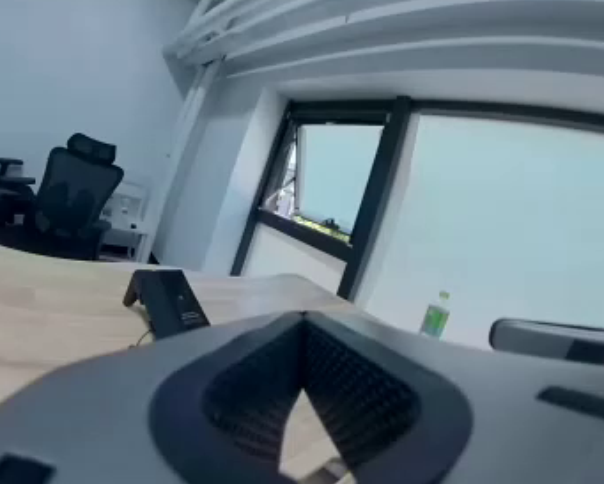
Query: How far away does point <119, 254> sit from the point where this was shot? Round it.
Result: 83 in
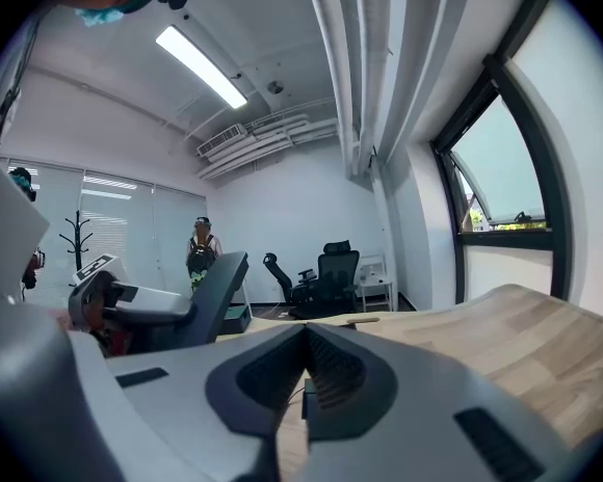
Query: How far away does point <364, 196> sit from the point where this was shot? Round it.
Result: 85 in
